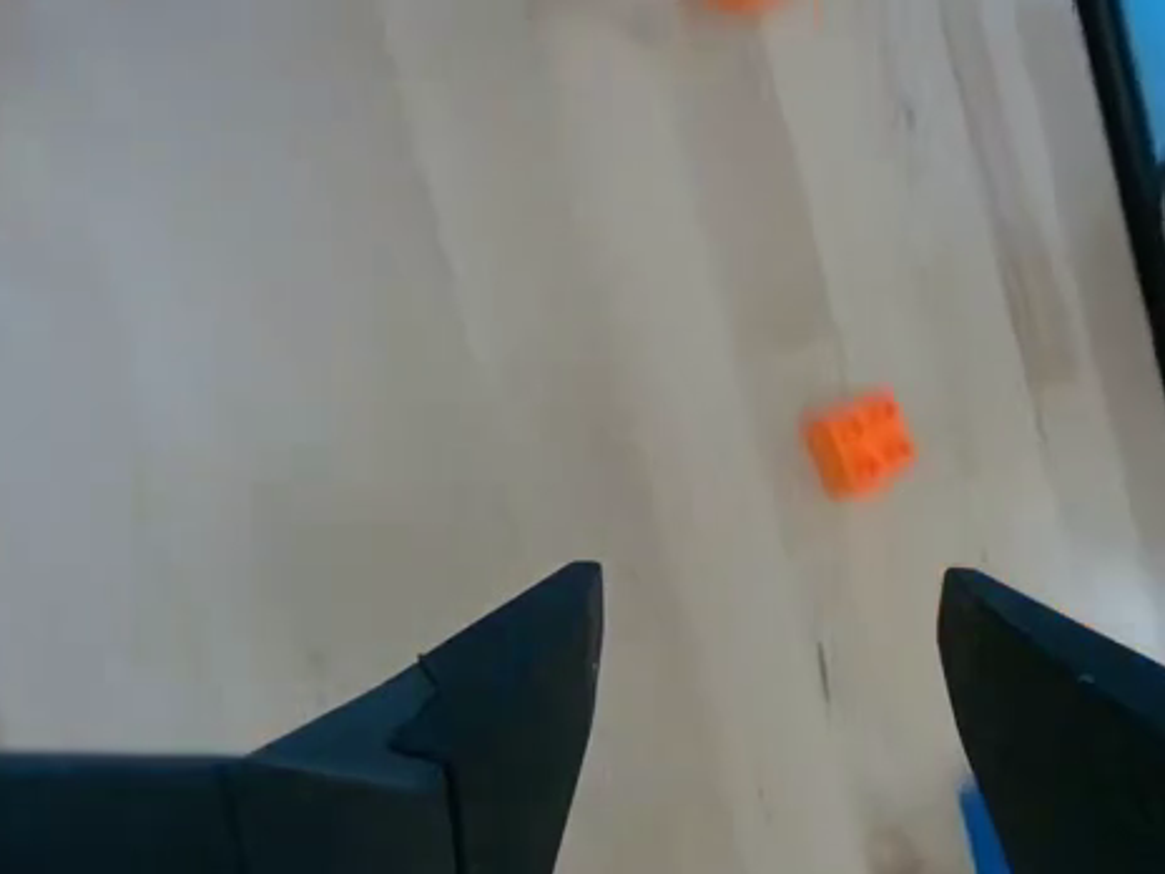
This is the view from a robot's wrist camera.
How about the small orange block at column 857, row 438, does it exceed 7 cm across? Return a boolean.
false

